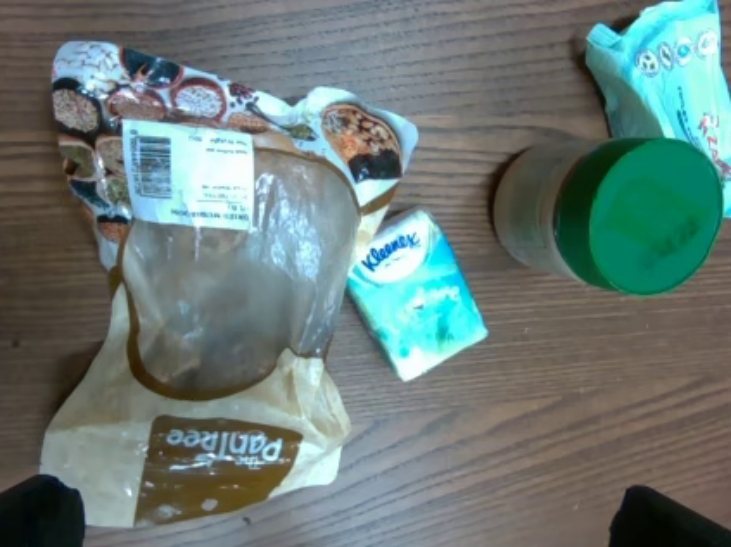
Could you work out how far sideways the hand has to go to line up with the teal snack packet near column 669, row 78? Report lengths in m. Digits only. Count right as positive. 0.165
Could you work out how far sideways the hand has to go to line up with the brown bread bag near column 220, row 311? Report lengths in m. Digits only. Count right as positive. -0.055
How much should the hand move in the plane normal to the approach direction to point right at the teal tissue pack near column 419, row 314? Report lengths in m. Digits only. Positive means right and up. [0.038, -0.052]
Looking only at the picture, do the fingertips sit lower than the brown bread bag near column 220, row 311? Yes
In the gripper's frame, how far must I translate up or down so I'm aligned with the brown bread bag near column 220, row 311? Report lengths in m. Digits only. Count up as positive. -0.040
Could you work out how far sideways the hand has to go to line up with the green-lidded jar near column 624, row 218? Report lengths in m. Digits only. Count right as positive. 0.116
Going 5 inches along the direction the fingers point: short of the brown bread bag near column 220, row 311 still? Yes
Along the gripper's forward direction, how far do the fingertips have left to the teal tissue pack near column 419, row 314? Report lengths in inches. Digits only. 7.0
